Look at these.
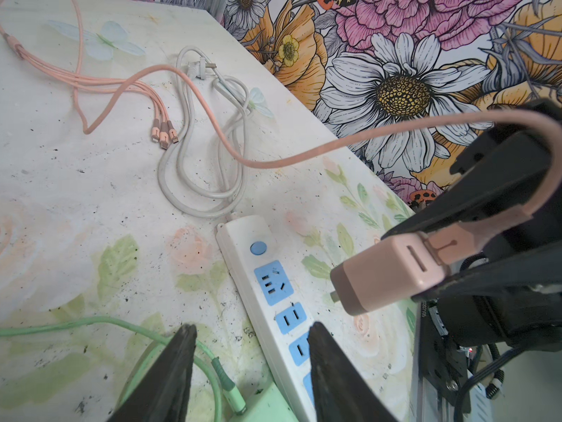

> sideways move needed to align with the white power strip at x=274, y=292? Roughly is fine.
1 inch right
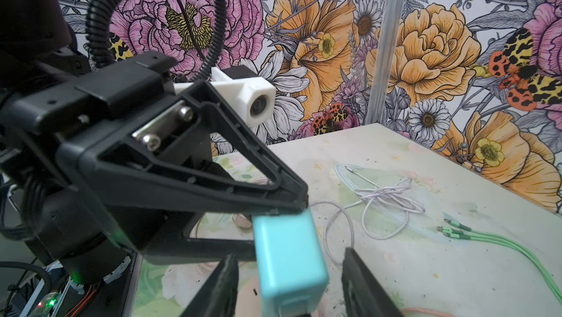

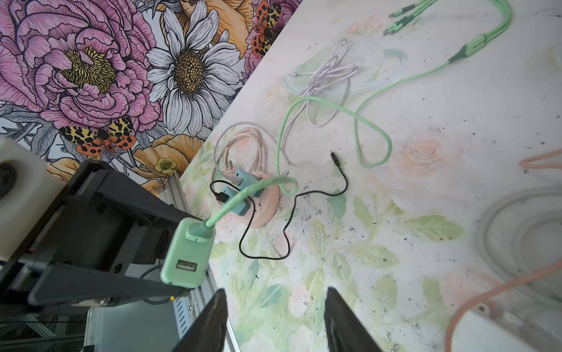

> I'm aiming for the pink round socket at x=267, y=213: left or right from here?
Left
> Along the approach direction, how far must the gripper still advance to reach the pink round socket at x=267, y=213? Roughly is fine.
Approx. 9 inches
